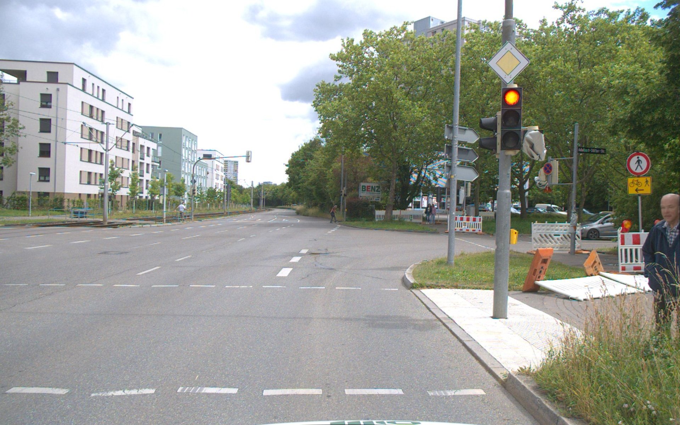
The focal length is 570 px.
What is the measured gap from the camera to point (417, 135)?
41.1 meters

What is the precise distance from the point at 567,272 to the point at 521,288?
8.83 ft

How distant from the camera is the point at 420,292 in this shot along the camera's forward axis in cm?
1042

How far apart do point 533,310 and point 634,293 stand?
15.8 ft

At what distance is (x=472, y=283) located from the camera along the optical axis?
36.5 feet

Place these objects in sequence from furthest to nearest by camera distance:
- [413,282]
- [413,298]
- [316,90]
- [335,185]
[335,185] > [316,90] > [413,282] > [413,298]

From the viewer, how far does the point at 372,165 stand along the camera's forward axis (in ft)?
162

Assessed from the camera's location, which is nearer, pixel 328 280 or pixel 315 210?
pixel 328 280

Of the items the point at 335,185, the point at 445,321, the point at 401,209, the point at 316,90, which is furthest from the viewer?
the point at 335,185

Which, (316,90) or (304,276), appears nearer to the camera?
(304,276)

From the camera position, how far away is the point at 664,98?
1593cm

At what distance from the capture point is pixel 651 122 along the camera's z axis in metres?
15.7

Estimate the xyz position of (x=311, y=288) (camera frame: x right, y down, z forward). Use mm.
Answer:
(-653, 1436, 10925)

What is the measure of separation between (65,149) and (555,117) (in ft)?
190

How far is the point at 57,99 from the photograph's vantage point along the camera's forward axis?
2756 inches

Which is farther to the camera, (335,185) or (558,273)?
(335,185)

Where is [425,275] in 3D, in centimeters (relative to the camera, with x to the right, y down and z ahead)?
(165, 130, 1184)

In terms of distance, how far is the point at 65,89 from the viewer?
70.0 metres

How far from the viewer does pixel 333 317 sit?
8127 millimetres

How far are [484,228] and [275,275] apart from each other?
28322 millimetres

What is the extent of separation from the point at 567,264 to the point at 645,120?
172 inches

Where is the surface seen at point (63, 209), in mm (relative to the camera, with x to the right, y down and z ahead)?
(-32398, 1, 65573)

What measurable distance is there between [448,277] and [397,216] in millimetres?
37801
